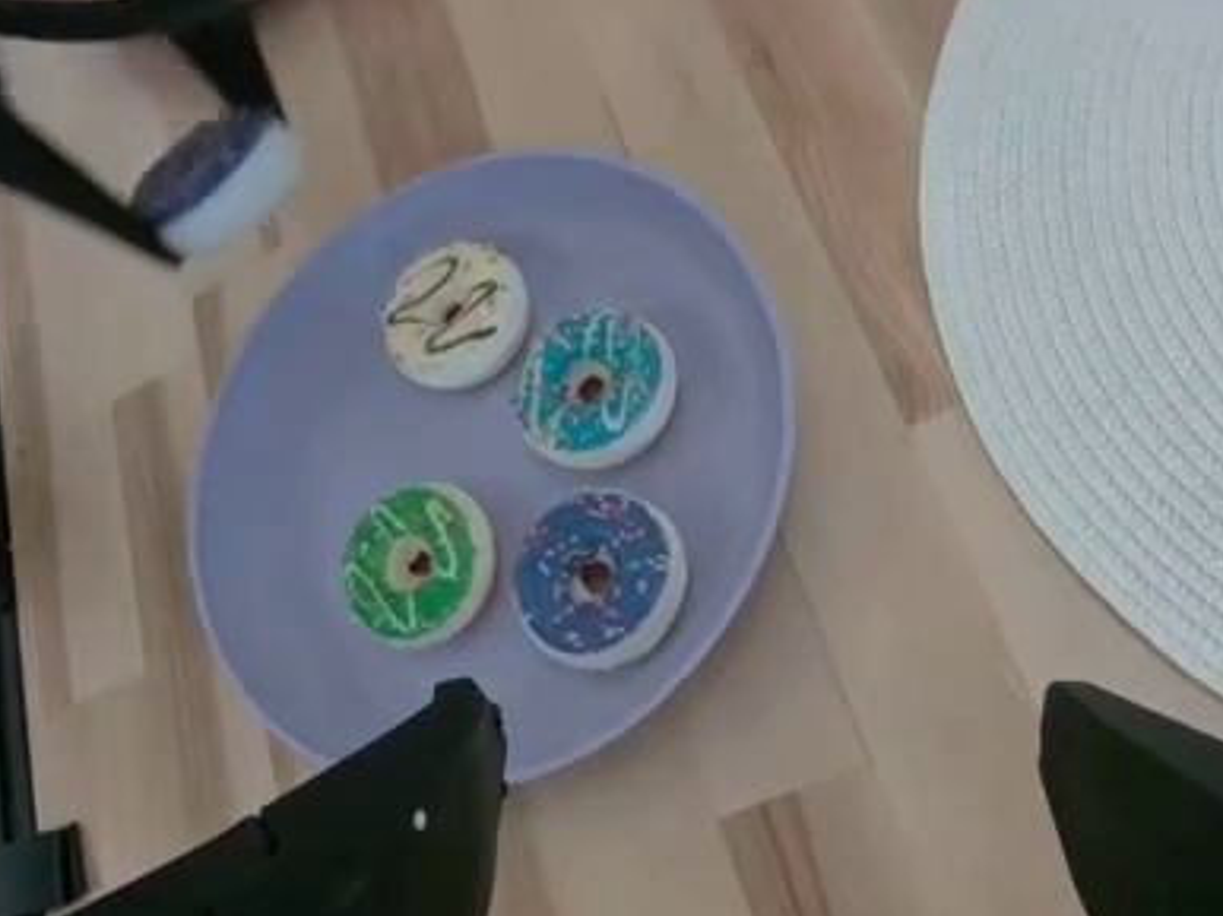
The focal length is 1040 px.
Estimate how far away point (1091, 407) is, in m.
0.267
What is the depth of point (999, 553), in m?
0.266
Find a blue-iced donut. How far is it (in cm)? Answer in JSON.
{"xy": [600, 572], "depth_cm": 28.2}
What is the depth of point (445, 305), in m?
0.323
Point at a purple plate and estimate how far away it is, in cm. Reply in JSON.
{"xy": [334, 432], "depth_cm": 33.9}
